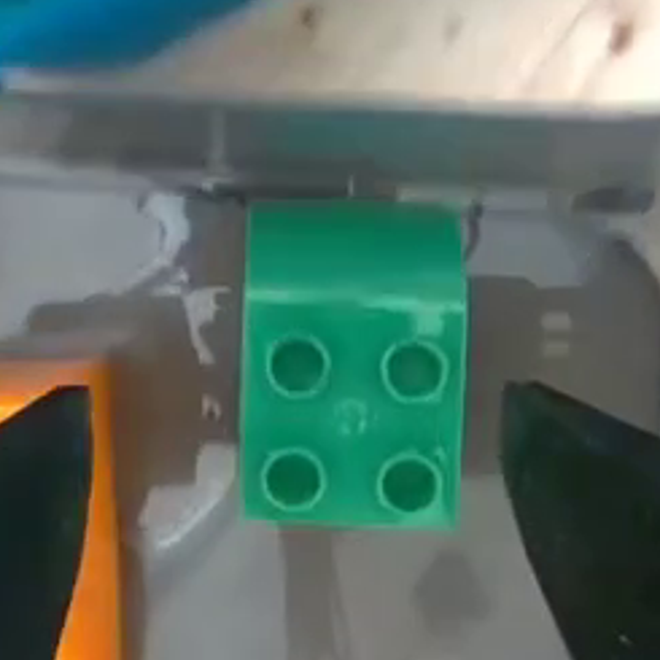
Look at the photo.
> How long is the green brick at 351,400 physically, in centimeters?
4.7
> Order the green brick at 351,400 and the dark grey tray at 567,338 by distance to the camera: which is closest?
green brick
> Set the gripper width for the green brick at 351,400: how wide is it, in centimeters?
3.0
